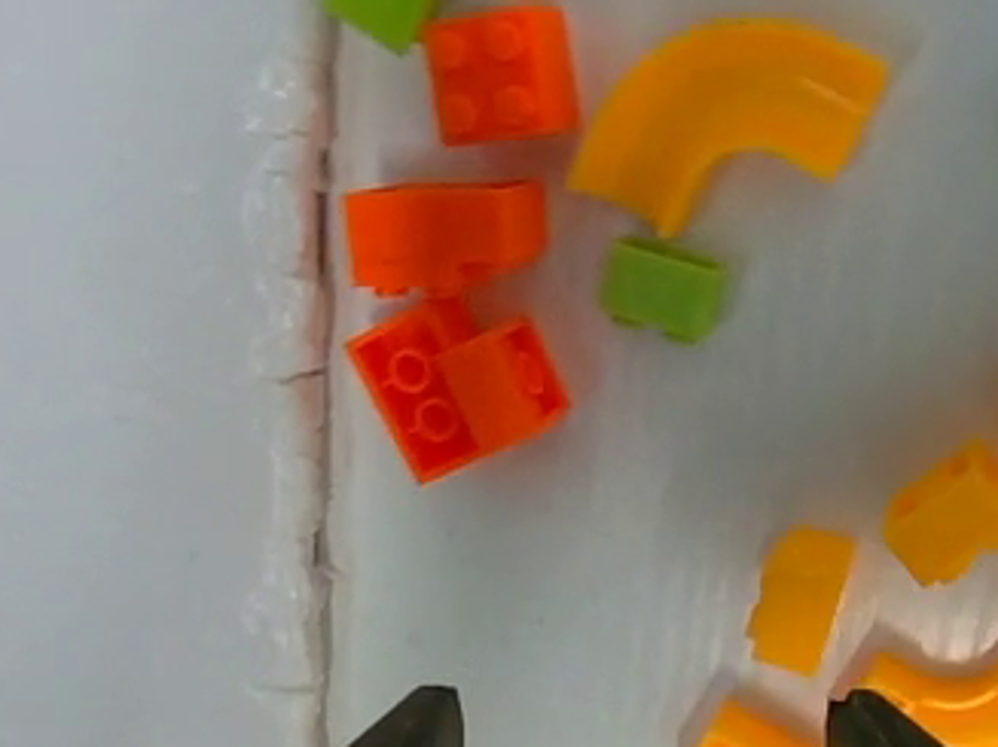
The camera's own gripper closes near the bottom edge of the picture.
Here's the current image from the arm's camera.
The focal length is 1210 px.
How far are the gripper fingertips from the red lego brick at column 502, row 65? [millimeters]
Around 85 millimeters.
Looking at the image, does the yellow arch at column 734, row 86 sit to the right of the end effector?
Yes.
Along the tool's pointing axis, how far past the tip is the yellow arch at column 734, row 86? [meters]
Around 0.064 meters.
